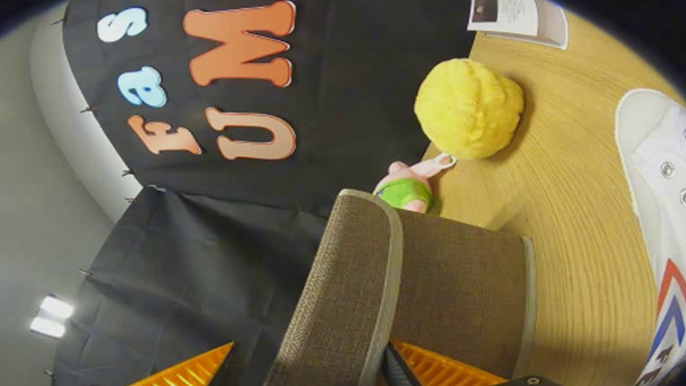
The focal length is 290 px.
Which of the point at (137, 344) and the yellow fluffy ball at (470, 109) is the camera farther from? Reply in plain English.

The point at (137, 344).

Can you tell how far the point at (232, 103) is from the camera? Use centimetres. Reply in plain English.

Looks like 85.6 cm.

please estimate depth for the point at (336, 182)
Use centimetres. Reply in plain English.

108.4 cm, roughly.

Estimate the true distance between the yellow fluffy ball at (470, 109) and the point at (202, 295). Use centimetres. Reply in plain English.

103.7 cm

